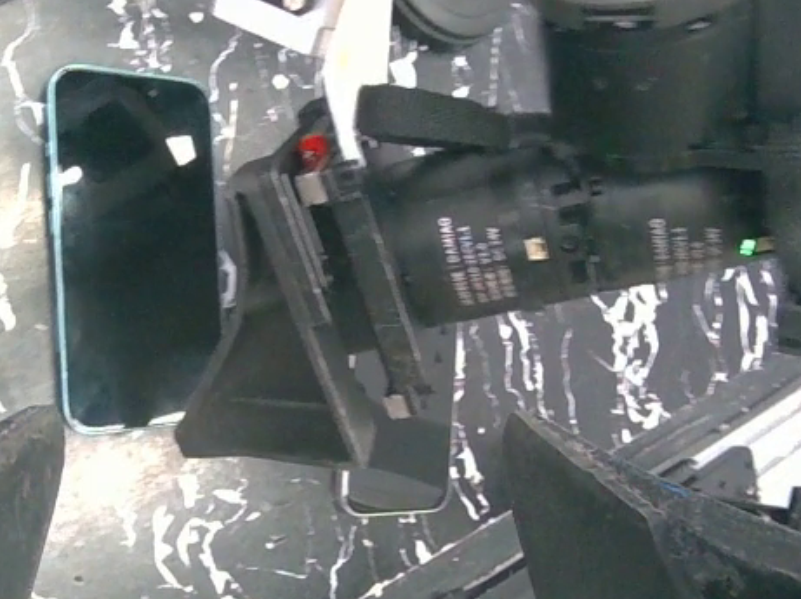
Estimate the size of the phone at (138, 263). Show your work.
Actual size ≈ 14.8 cm
Opposite edges: (127, 73), (149, 425)
Size in the image = √((149 - 127)² + (425 - 73)²) = 353 px
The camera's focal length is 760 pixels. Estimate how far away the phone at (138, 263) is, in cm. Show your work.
Distance = focal length × actual size / size in the image = 760 × 14.8 / 353 = 31.9 cm
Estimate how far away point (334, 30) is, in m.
0.21
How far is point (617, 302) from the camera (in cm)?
50.1
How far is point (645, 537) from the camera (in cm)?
9.1
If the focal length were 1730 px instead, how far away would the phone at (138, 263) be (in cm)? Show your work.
Distance = focal length × actual size / size in the image = 1730 × 14.8 / 353 = 72.5 cm
